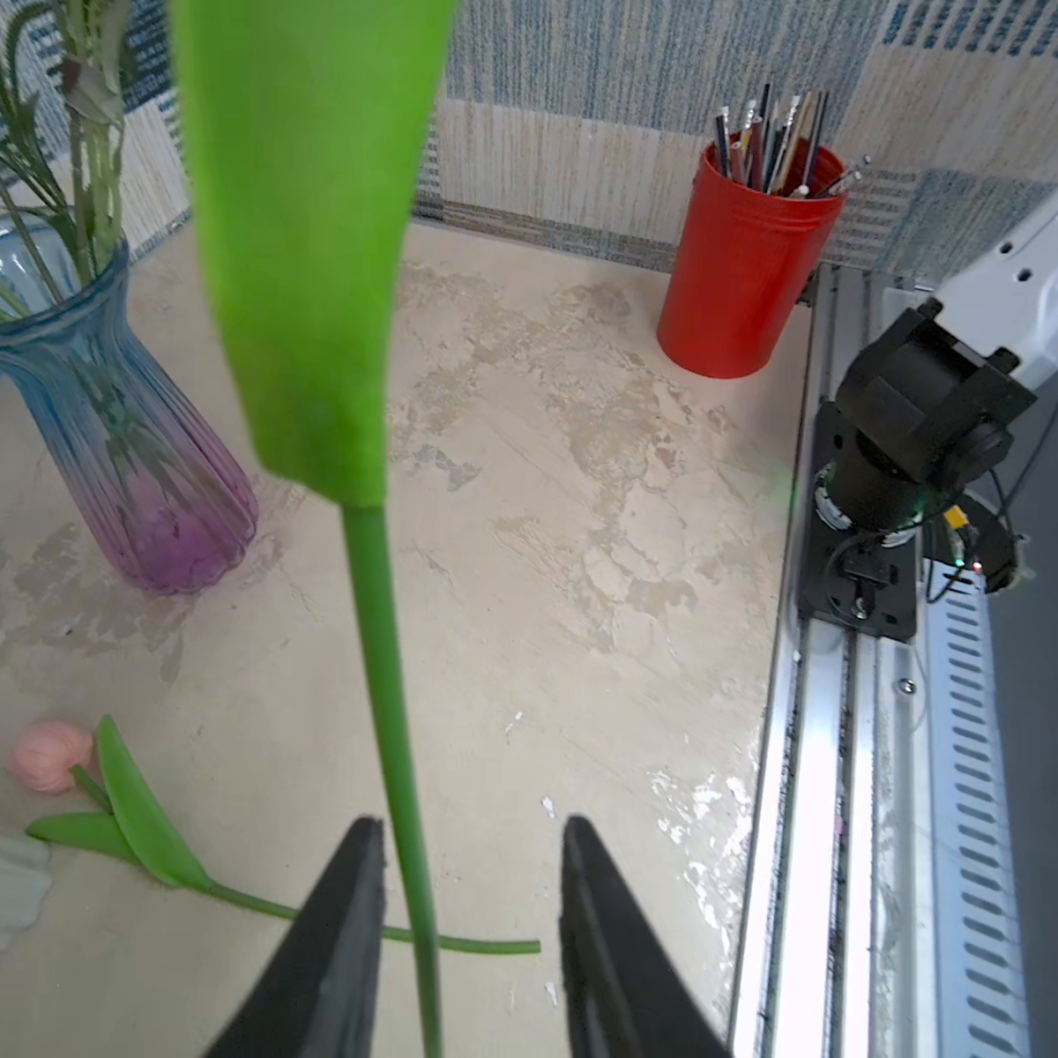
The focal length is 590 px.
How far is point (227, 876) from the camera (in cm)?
32.6
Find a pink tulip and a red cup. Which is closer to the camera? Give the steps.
Pink tulip: at (55, 743), depth ≈ 34.3 cm
Red cup: at (754, 236), depth ≈ 44.7 cm
Depths: 34.3 < 44.7
Closer to the camera: pink tulip
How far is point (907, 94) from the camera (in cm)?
51.0
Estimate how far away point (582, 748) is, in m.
0.363
